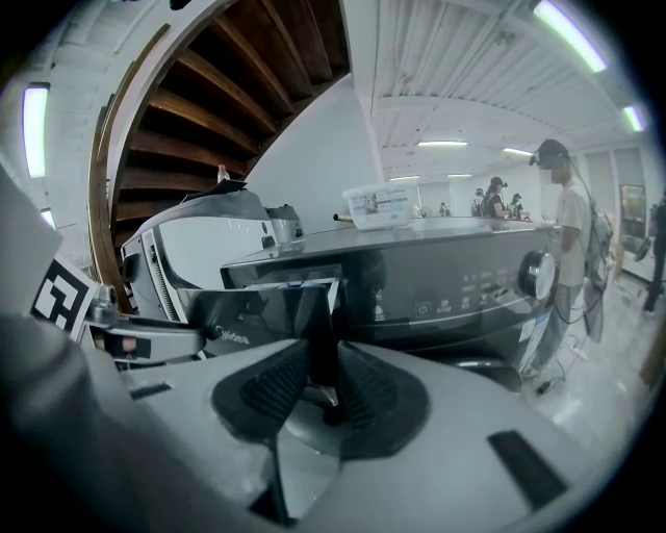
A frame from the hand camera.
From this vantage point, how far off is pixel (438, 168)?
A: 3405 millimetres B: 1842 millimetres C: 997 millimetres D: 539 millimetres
A
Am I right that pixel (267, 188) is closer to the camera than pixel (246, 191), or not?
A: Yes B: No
B
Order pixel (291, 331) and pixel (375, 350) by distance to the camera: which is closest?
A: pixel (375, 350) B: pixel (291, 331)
A
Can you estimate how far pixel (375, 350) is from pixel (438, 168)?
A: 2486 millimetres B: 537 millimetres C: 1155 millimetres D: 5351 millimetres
D
